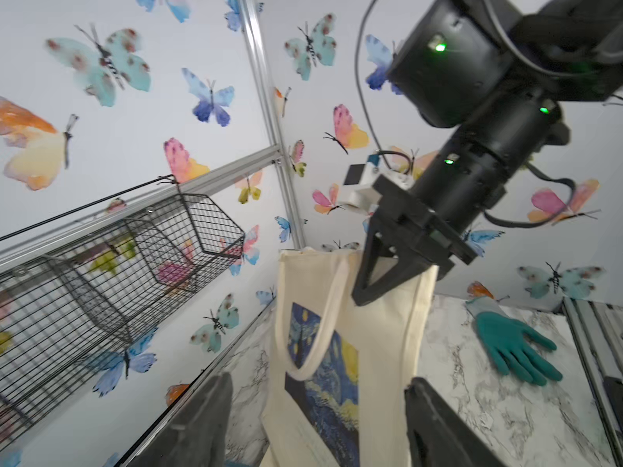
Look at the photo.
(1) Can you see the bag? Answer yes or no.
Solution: yes
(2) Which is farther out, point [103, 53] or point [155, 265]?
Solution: point [155, 265]
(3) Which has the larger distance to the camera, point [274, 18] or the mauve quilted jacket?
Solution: not visible
